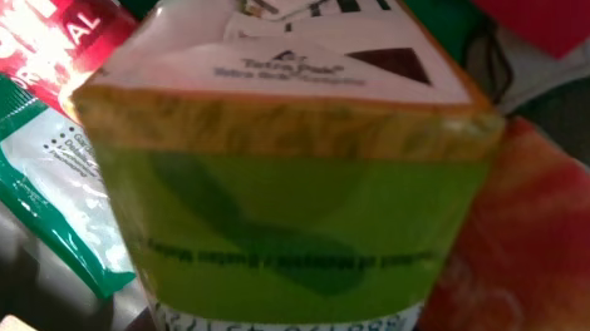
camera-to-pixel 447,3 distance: 8.5 cm
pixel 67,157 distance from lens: 11.3 cm
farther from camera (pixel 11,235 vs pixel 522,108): pixel 11,235
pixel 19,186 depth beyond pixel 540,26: 3.9 cm
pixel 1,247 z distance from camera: 14.1 cm
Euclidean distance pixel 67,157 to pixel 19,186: 2.5 cm
